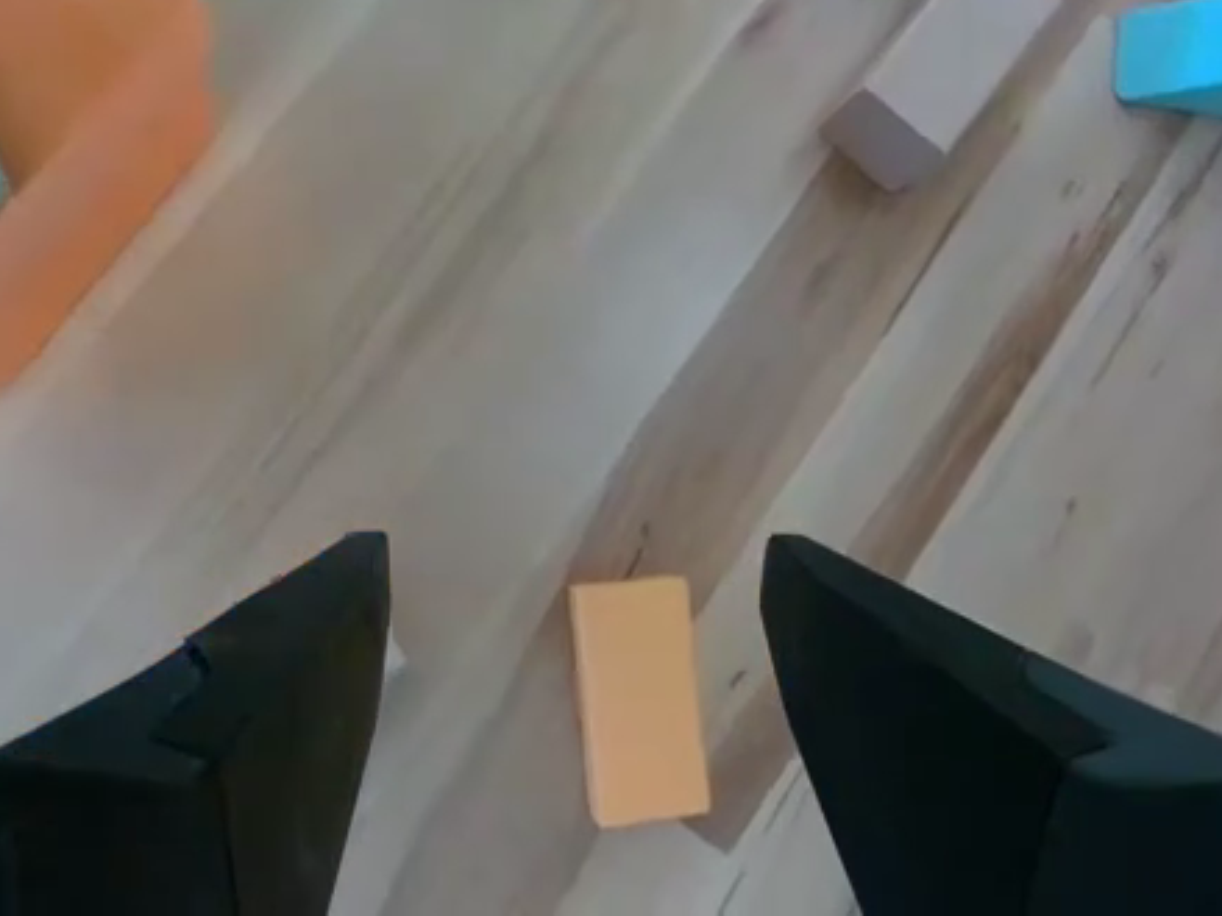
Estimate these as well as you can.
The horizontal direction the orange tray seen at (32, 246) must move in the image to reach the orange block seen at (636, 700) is right.
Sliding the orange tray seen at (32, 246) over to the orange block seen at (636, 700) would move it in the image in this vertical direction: down.
